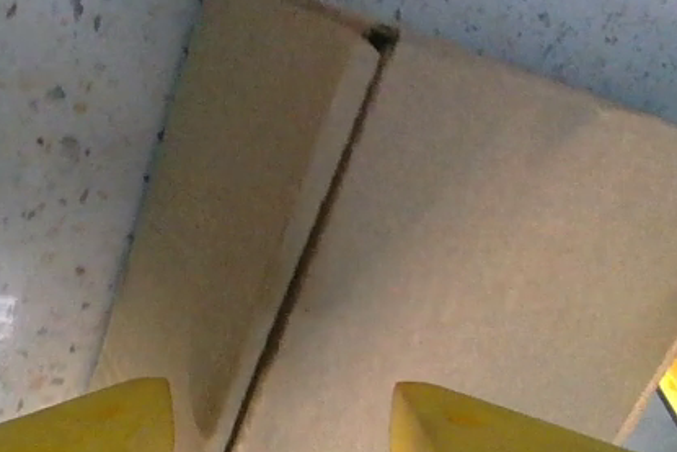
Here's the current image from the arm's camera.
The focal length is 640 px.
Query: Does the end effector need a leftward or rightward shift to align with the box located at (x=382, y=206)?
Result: right
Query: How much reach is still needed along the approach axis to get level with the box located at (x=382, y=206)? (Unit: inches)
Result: 0.6in
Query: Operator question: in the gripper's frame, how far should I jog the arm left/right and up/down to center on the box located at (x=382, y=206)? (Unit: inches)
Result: right: 0.6in / up: 1.0in
